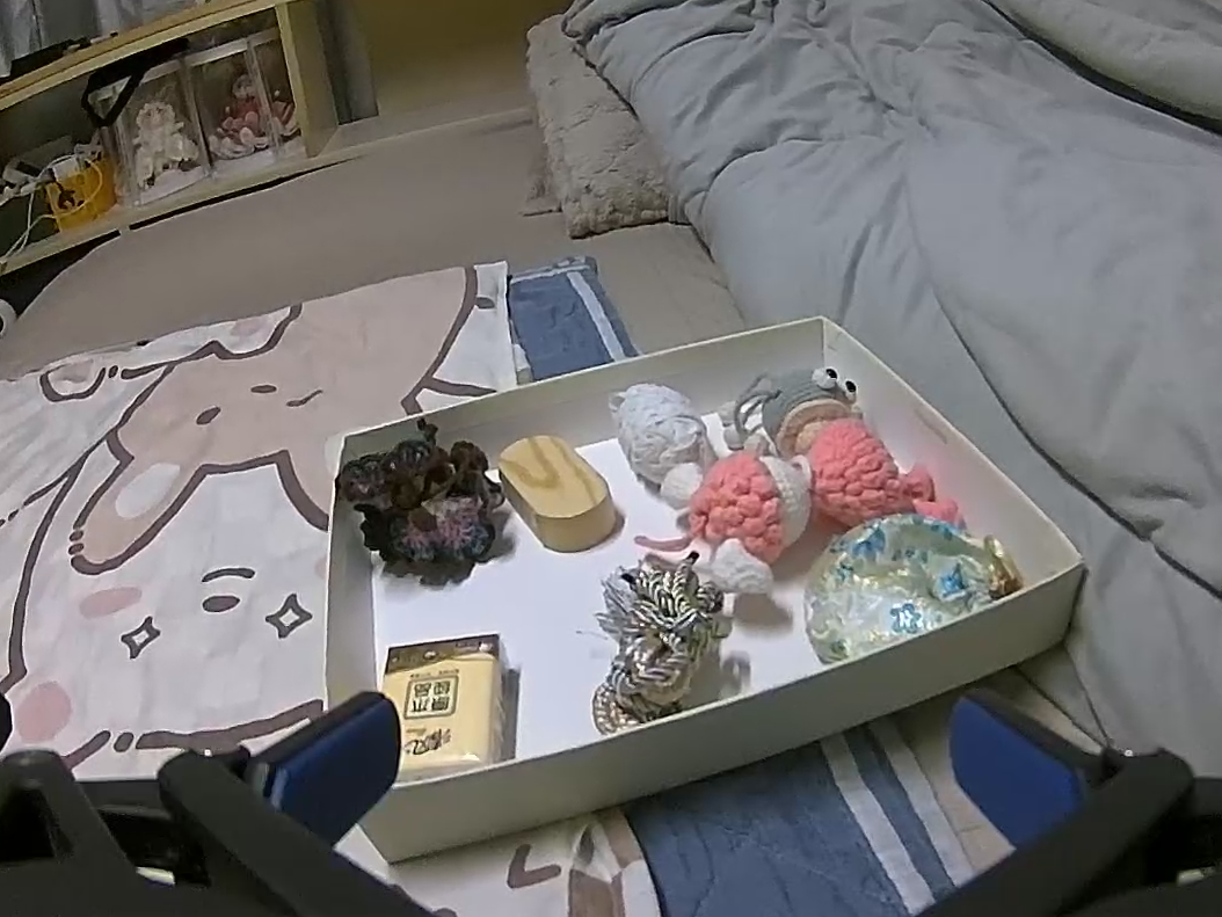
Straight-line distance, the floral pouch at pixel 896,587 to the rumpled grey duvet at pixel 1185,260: 22 cm.
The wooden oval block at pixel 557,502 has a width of 5 cm.
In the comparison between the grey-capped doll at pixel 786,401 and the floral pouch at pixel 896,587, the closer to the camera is the floral pouch.
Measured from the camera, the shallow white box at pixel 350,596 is 41 cm away.
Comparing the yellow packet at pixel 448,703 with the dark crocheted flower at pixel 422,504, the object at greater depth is the dark crocheted flower.
